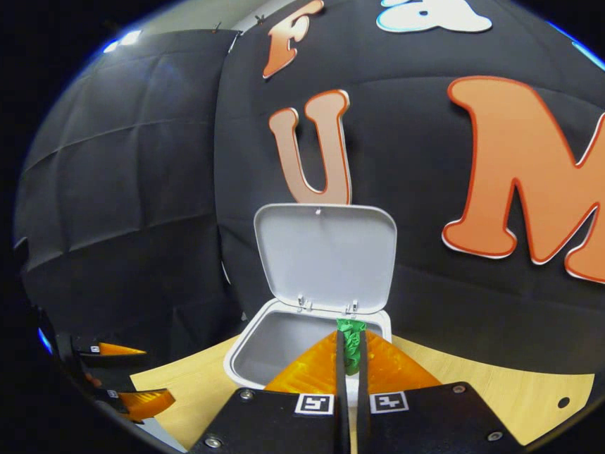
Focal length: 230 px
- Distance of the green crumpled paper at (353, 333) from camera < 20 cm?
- yes
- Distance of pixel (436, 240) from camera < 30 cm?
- no
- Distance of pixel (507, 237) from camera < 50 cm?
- yes
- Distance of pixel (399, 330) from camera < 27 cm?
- no
